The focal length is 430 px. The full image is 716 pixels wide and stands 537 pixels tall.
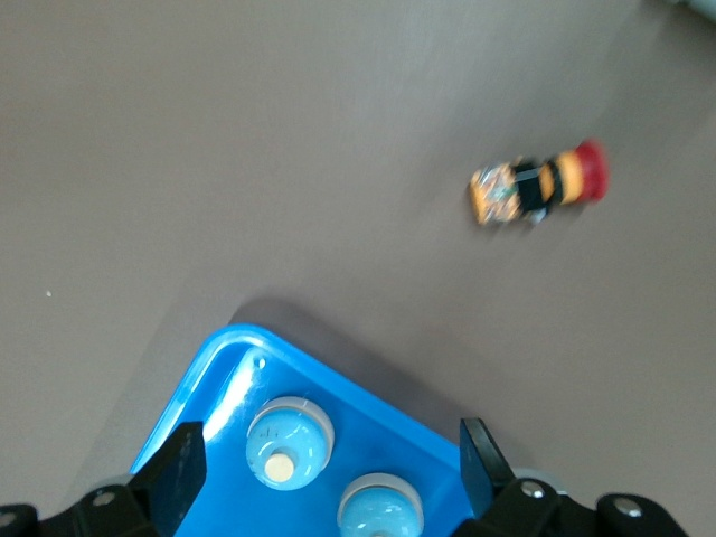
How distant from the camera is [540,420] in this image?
0.321 meters

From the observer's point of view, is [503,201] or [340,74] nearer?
[503,201]

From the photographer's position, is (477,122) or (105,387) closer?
(477,122)

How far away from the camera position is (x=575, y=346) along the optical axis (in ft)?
1.016

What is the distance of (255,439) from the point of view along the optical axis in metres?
0.292

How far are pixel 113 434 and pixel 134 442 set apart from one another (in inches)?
0.72

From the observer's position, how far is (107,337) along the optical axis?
333 millimetres

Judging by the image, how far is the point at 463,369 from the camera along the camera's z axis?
31.8 cm

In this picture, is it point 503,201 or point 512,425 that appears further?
point 512,425

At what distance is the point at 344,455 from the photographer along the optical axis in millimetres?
335

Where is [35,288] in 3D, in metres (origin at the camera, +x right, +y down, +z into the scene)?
(-0.251, 0.014, 0.331)

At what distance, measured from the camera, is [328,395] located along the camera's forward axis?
1.072ft

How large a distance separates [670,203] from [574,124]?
3.33 inches

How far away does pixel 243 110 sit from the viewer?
0.979ft

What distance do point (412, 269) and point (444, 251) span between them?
2.6cm

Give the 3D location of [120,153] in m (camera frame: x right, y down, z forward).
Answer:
(-0.173, -0.084, 0.309)

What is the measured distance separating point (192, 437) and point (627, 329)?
11.62 inches

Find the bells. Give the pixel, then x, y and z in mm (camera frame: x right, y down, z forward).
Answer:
[288,439], at (-48, 113, 289)
